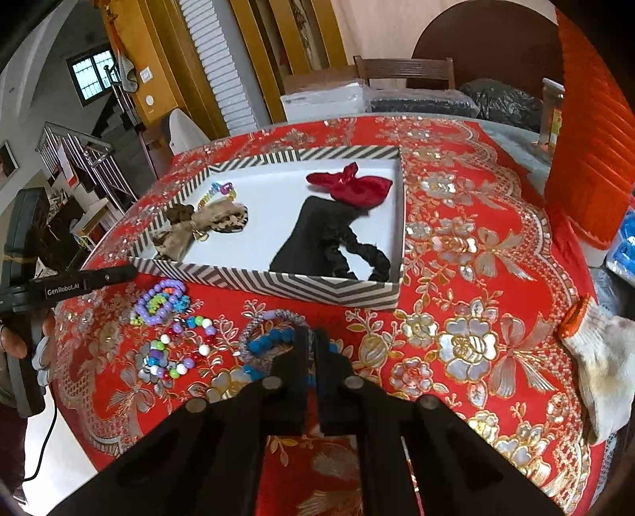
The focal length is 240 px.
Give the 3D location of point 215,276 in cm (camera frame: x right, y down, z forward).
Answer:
(-8.2, 0.4, 20.8)

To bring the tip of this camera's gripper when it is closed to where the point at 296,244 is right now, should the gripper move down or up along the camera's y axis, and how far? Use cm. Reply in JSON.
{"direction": "up", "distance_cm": 5.9}

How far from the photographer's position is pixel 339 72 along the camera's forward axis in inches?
29.03

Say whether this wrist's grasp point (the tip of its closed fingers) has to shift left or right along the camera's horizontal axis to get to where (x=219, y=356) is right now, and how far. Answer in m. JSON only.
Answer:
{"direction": "left", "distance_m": 0.073}

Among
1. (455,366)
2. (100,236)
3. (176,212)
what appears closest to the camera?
(455,366)

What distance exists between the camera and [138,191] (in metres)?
2.014

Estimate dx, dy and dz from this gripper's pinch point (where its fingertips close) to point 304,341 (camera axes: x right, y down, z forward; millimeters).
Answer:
(-2, -4, -21)

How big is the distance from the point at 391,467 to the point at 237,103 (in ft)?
4.484

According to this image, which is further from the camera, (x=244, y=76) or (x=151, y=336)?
(x=244, y=76)

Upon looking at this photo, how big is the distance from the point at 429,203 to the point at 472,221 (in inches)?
2.14

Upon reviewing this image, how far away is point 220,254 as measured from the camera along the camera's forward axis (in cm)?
26.5

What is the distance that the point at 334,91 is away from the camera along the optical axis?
55.6cm

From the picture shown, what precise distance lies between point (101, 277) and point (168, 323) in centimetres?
8.6

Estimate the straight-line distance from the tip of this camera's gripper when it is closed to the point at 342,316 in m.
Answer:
0.059

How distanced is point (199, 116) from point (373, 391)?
141.4 cm

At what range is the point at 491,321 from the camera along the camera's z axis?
14.4 centimetres

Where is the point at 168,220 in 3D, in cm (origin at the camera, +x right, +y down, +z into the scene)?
(-21.4, -7.9, 32.5)

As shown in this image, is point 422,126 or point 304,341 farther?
point 422,126

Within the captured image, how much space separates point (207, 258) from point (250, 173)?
7.31 inches

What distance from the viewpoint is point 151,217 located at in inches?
16.23

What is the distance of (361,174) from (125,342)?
0.366 m

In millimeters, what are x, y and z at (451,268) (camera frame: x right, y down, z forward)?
(125, -3, 184)

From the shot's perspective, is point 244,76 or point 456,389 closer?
point 456,389

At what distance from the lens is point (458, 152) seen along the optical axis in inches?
12.21

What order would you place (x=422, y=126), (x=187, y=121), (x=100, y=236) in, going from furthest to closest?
1. (x=100, y=236)
2. (x=187, y=121)
3. (x=422, y=126)

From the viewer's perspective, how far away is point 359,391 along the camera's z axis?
73 millimetres

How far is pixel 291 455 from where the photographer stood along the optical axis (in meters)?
0.122
